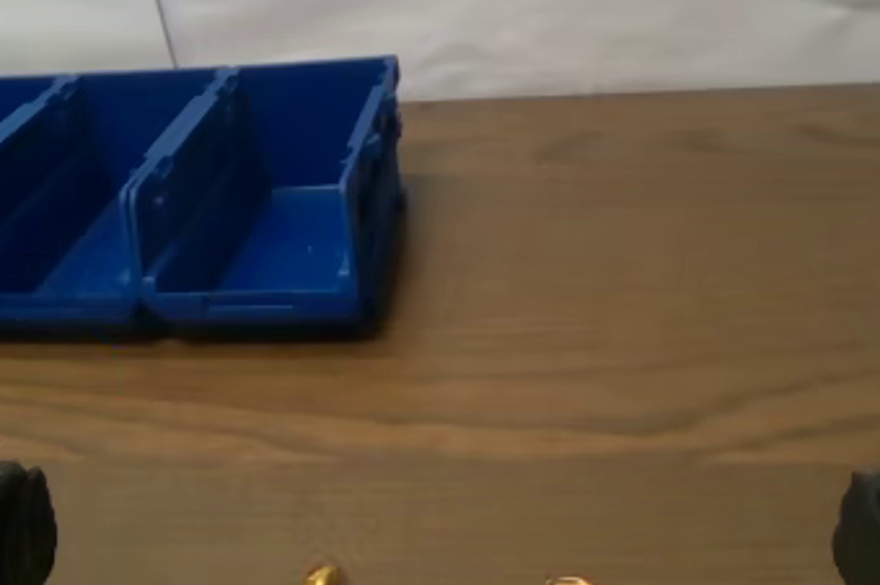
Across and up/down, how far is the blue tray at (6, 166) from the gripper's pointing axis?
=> Left: 23.1 centimeters and down: 10.7 centimeters.
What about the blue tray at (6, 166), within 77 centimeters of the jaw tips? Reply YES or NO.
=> YES.
